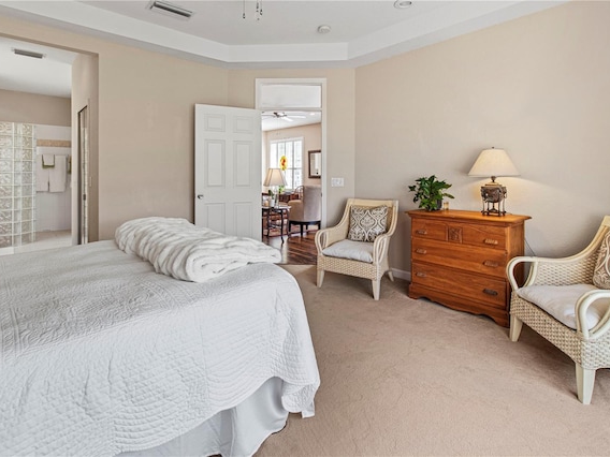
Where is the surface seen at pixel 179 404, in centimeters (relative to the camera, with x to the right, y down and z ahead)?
(-40, 56, 118)

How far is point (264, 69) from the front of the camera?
470cm

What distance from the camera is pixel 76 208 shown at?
547 centimetres

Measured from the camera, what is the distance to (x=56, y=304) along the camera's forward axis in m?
1.20

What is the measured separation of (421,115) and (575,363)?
8.96 ft

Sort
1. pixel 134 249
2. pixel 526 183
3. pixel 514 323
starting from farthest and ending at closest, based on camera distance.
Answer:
1. pixel 526 183
2. pixel 514 323
3. pixel 134 249

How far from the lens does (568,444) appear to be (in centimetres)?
156

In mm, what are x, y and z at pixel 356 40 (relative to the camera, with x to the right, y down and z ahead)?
(571, -2111, 4182)

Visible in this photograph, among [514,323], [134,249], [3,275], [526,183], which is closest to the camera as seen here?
[3,275]

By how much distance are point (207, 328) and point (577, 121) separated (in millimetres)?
3146

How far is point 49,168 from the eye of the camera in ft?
23.9

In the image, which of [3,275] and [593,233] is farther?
[593,233]

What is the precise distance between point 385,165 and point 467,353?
8.11ft

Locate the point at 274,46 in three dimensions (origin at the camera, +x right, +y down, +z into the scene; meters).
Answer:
(-0.36, -2.14, 4.39)

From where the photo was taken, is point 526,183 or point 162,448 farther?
point 526,183

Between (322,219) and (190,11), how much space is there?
8.75 ft

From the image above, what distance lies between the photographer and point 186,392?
1.19m

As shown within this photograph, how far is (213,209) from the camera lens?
4.54 metres

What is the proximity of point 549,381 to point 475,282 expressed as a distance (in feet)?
3.52

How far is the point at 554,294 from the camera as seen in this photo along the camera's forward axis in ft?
7.26

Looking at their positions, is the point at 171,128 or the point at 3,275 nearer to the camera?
the point at 3,275

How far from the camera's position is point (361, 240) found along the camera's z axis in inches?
156

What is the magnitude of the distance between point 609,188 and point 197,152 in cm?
392
